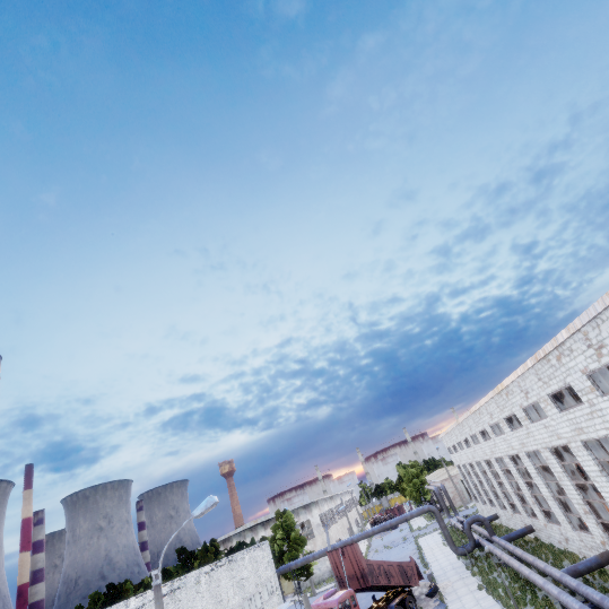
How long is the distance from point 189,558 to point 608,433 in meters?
44.6

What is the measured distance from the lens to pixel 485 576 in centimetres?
2885

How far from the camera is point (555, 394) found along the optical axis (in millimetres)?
20701

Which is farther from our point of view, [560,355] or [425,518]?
[425,518]

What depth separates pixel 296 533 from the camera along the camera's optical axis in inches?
1710

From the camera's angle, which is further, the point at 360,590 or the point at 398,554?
the point at 398,554

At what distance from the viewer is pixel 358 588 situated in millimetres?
26977

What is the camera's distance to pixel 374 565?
89.9ft

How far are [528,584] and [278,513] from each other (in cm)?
2707

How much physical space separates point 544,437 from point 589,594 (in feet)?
25.1

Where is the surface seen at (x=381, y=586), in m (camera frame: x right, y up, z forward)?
(5.70, -20.71, 27.81)

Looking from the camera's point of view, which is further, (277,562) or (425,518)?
(425,518)

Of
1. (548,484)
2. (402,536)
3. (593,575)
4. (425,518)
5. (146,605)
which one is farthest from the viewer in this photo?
(425,518)

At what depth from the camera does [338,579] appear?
28.2 metres

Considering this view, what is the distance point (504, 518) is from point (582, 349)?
3448 cm

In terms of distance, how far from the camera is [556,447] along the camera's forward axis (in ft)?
77.1

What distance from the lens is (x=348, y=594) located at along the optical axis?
2491 cm

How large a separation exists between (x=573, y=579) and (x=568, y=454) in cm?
660

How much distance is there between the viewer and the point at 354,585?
2723cm

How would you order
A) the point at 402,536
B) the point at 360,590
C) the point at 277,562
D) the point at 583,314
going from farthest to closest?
the point at 402,536 → the point at 277,562 → the point at 360,590 → the point at 583,314

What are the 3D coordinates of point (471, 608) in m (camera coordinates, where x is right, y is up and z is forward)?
(11.15, -20.10, 25.10)

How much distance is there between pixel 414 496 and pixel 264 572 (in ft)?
148

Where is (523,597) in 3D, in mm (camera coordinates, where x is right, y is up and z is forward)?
(13401, -17754, 22958)
